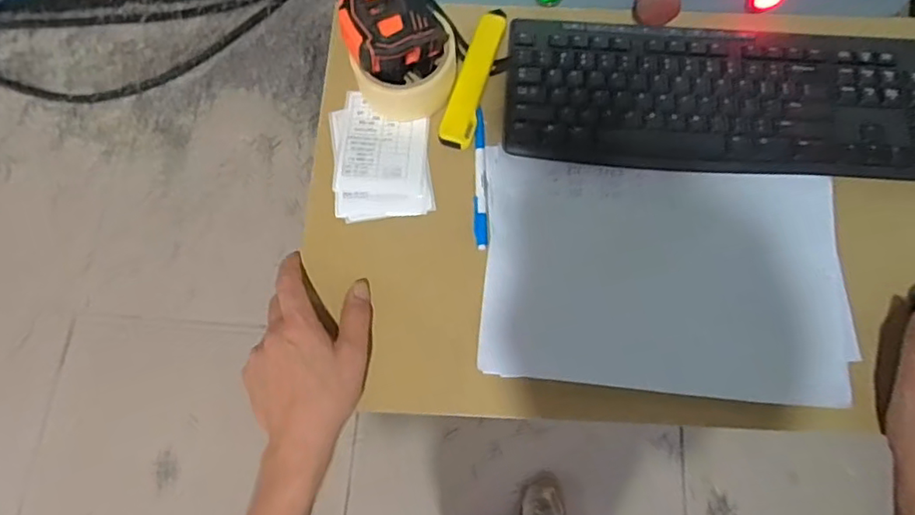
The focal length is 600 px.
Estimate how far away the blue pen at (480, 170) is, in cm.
53.9
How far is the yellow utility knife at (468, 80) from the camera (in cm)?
56.2
